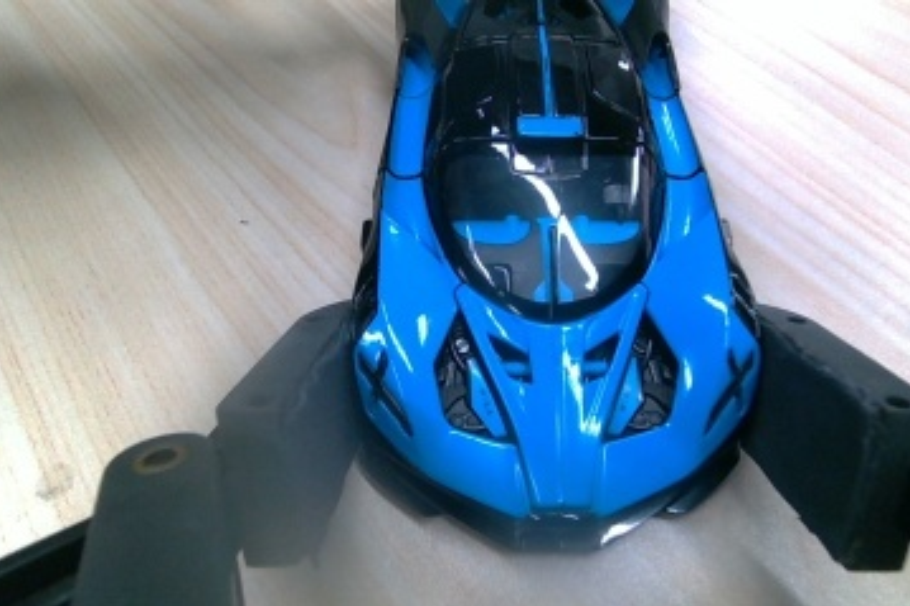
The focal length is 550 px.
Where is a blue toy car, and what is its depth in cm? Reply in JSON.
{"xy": [556, 356], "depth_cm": 7.8}
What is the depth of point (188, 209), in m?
0.130
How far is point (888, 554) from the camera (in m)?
0.064
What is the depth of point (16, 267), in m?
0.121
